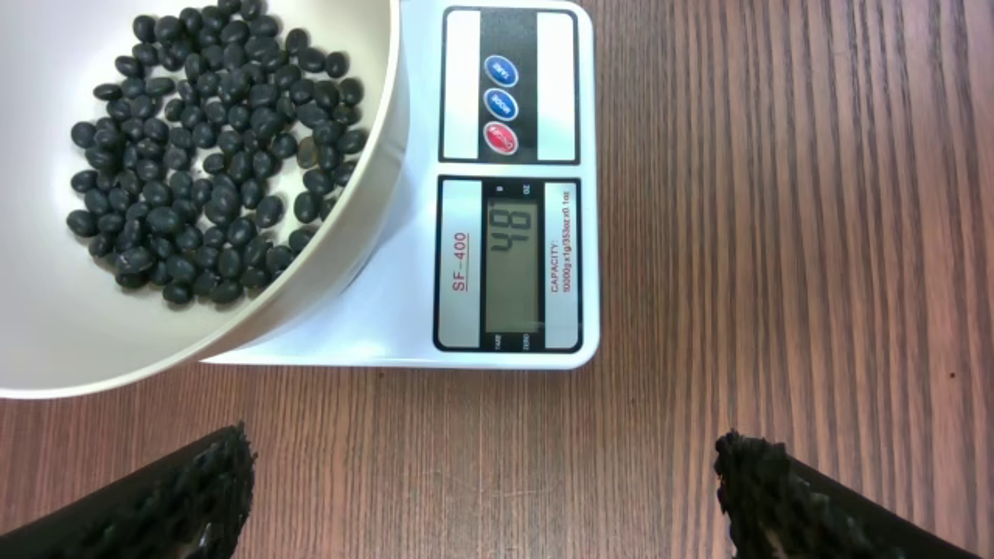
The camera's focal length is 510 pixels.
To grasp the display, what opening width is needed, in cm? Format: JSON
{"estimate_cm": 2.0}
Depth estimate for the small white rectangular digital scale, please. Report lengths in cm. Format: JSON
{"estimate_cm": 19.1}
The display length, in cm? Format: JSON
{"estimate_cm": 5.2}
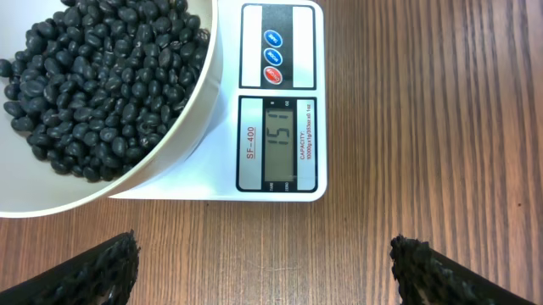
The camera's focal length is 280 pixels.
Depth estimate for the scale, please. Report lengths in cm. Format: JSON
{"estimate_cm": 19.0}
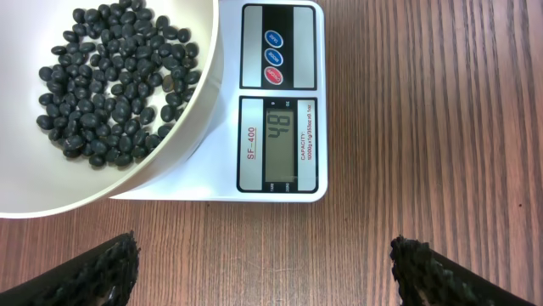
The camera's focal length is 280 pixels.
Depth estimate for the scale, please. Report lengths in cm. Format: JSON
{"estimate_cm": 19.1}
